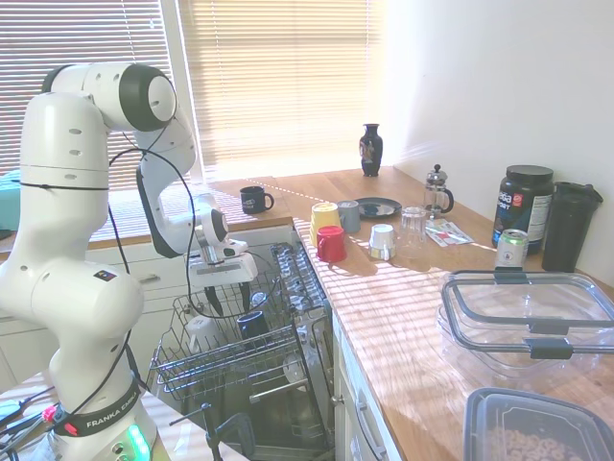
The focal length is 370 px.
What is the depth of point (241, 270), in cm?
103.7
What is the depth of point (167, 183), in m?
0.804
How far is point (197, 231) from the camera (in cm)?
91.4
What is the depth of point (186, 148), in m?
0.768
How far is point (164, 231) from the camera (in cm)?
89.8
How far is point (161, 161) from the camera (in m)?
0.758
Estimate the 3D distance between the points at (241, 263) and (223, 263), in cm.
5.7
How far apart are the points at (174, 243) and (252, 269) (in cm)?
23.0
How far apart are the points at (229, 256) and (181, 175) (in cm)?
30.3
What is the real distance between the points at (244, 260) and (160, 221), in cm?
24.6
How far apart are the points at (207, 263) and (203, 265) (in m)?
0.019
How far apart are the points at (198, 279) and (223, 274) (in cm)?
8.5
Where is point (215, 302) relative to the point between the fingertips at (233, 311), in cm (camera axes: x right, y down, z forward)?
-5.3, -2.9, -0.4
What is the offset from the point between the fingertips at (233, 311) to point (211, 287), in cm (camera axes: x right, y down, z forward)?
-6.1, -7.3, -1.4
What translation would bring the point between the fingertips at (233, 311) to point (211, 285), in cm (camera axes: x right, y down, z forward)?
-6.1, -7.9, -1.6
